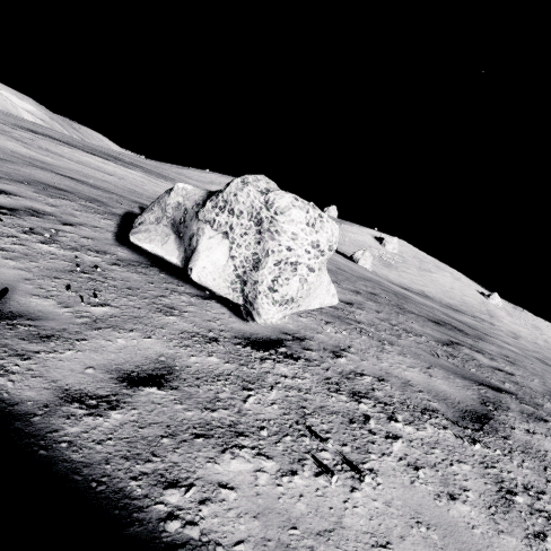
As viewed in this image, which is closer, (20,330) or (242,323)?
(20,330)

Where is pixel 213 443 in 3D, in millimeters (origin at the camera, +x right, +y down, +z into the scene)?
(-324, 904, 1920)

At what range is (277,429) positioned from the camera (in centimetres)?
221

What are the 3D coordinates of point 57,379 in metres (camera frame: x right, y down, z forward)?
(-1.18, 0.58, 2.02)

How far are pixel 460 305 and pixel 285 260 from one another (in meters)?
57.4

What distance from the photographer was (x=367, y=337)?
193 inches

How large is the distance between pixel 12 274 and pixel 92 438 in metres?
2.16

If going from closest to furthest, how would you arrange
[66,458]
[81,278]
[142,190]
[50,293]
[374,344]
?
[66,458], [50,293], [81,278], [374,344], [142,190]

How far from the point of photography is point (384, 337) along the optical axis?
17.8ft

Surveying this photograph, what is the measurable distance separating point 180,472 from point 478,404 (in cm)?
347

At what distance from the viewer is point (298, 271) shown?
3.25 m

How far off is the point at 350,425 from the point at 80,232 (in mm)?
4434

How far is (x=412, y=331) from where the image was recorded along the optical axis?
7050mm

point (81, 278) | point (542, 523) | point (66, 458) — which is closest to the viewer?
point (66, 458)

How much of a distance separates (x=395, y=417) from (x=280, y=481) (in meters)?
1.46

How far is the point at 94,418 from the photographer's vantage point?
1827 mm

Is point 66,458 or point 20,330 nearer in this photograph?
point 66,458

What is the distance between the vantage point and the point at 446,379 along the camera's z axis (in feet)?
14.0

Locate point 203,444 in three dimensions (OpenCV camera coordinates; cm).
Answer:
(-37, 89, 189)

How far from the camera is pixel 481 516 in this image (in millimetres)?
2020

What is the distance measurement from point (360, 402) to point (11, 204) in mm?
5322

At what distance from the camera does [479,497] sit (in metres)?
2.19

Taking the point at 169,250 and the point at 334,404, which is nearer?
the point at 334,404
